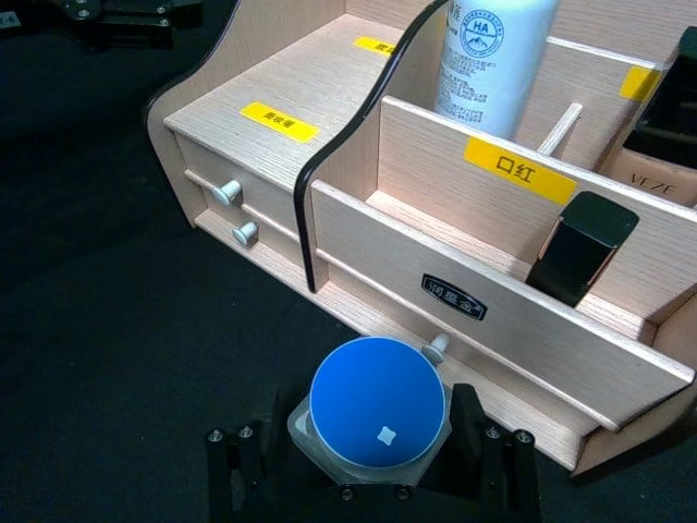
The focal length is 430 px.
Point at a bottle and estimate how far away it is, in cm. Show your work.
Pixel: (494, 43)
Opposite edges: (444, 43), (536, 70)
Span in the image = sqrt((536 - 444)^2 + (70 - 43)^2) = 96 px
Real span: about 4.2 cm
Distance from the camera = focal length * real span / span in the image = 430 * 4.2 / 96 = 18.8 cm
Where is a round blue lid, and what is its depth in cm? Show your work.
Pixel: (376, 392)
Opposite edges: (309, 402), (444, 402)
Span in the image = 444 - 309 = 135 px
Real span: about 5.3 cm
Distance from the camera = focal length * real span / span in the image = 430 * 5.3 / 135 = 16.9 cm
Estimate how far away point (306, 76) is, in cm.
26.8
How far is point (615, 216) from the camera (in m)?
0.134
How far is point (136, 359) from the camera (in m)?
0.243
